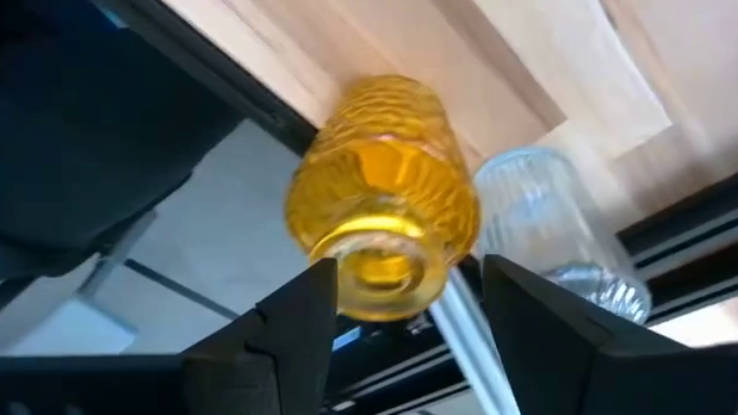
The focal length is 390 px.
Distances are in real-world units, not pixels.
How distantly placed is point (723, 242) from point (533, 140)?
127mm

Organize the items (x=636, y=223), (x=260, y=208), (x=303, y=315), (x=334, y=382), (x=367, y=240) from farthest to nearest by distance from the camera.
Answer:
(x=260, y=208) > (x=334, y=382) > (x=636, y=223) > (x=367, y=240) > (x=303, y=315)

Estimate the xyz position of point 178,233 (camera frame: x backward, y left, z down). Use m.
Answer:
(-1.169, 0.575, 0.077)

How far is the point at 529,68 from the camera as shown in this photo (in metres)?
0.178

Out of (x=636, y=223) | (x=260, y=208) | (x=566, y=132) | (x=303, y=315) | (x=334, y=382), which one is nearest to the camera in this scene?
(x=303, y=315)

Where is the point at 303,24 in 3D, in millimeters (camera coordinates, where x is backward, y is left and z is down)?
(-176, 30, -83)

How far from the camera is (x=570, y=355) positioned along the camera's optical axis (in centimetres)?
6.4

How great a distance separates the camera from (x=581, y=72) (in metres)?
0.176

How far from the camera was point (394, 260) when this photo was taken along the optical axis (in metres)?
0.124

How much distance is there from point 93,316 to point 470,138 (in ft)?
1.657

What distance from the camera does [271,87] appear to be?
0.197 meters

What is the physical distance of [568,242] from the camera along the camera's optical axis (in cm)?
15.4

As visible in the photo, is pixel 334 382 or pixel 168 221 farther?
pixel 168 221

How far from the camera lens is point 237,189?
1.046 meters

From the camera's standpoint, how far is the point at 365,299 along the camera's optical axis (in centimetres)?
13.5

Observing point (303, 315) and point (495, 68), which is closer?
point (303, 315)

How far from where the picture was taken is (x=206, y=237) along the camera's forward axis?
46.36 inches

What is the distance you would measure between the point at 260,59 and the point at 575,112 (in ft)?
0.515

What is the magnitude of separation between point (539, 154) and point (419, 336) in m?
0.190

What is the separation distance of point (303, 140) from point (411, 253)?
122 mm

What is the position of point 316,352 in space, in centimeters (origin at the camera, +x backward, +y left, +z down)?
(-8.1, 1.1, 3.0)

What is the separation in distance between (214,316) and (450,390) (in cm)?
129.0

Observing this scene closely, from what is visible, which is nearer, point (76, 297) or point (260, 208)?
point (76, 297)
